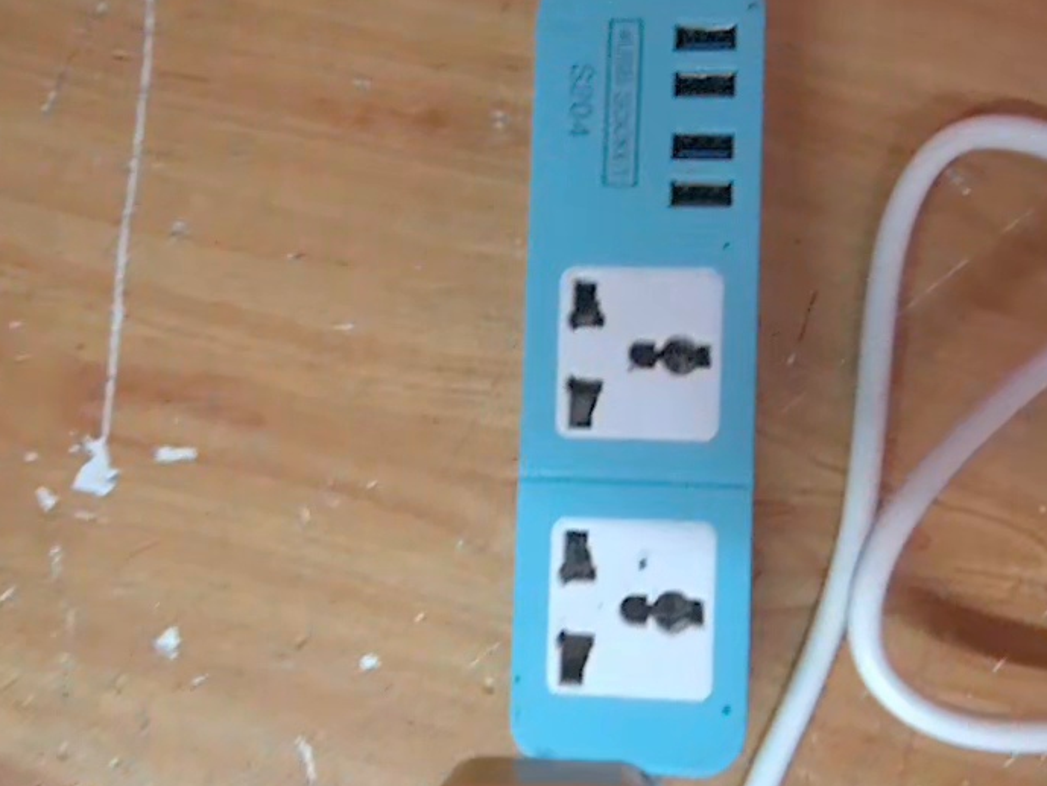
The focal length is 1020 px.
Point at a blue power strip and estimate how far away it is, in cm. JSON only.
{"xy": [648, 43], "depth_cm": 21.7}
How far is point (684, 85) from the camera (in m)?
0.216
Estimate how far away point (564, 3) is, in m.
0.218
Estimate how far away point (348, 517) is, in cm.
24.9
